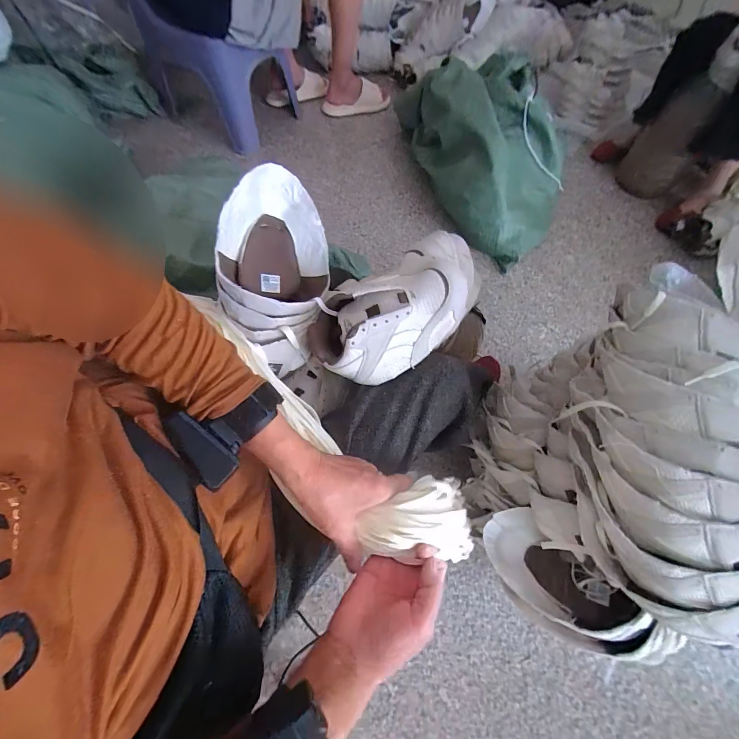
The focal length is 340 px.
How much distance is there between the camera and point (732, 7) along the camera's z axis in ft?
2.839

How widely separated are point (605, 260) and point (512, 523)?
986mm

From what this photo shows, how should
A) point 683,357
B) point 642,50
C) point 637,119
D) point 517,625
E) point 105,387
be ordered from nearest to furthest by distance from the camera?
point 105,387, point 683,357, point 517,625, point 637,119, point 642,50

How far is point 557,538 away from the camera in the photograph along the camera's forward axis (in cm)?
45.3

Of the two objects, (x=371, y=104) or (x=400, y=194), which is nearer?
(x=400, y=194)

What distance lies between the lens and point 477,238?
1018mm

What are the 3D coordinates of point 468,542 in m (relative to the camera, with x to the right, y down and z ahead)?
(0.109, 0.190, 0.369)

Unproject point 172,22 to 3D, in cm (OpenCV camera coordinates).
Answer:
(-58.3, -102.9, 100.1)

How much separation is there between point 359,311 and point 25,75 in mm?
1134

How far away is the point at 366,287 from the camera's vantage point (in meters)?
0.450

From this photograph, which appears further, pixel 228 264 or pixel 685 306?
pixel 228 264

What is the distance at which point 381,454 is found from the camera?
42.0 cm

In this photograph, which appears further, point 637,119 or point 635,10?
point 635,10

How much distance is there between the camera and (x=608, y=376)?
42.1 centimetres

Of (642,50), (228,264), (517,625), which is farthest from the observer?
(642,50)

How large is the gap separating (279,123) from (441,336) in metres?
1.326

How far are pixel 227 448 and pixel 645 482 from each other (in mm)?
414

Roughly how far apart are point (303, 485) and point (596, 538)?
371 millimetres

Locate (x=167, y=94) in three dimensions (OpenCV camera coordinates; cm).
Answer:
(-73.5, -100.2, 123.1)

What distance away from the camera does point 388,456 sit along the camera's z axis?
0.422 metres

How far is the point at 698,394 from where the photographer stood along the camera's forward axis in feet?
1.123

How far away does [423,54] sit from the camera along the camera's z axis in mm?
1268

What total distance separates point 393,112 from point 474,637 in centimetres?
161.3
